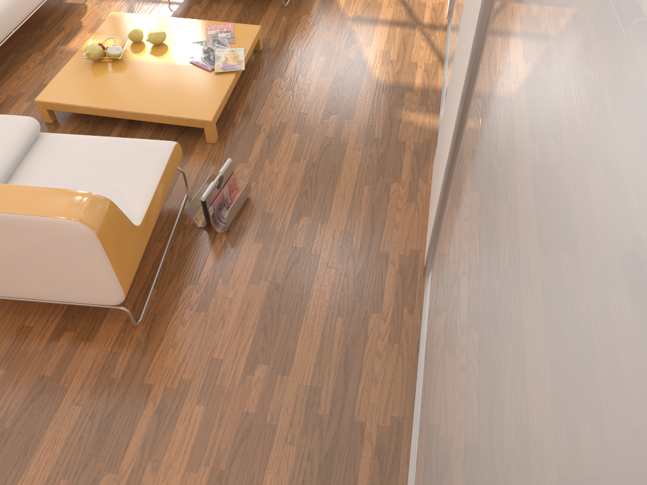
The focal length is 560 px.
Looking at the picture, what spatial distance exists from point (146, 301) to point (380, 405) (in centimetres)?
104

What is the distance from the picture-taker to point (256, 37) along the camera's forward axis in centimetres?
348

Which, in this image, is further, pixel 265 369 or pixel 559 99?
pixel 265 369

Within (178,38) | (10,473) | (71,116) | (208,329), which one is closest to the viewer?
(10,473)

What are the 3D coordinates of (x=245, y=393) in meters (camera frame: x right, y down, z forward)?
(-0.29, 0.56, 2.08)

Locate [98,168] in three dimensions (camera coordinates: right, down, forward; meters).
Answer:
(-0.95, -0.31, 2.36)

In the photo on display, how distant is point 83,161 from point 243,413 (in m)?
1.27

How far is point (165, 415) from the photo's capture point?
6.62 ft

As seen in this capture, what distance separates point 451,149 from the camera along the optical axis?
6.44 ft

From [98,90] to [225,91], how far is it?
696 mm

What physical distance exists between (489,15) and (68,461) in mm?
1934

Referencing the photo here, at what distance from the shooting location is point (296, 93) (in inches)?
131

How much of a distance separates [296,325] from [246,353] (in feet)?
0.75

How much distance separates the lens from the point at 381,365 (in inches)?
84.7

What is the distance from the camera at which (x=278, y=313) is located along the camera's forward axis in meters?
2.31

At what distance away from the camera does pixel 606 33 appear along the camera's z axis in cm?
52

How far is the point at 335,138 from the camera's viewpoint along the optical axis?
10.00 feet

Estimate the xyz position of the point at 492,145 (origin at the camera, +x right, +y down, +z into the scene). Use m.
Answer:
(0.34, -0.19, 1.12)

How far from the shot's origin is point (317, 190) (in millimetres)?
2783

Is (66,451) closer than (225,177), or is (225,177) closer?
(66,451)

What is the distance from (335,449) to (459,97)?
4.15 feet

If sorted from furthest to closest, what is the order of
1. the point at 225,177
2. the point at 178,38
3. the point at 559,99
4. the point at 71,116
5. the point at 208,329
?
1. the point at 178,38
2. the point at 71,116
3. the point at 225,177
4. the point at 208,329
5. the point at 559,99

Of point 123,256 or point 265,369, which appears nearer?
point 123,256
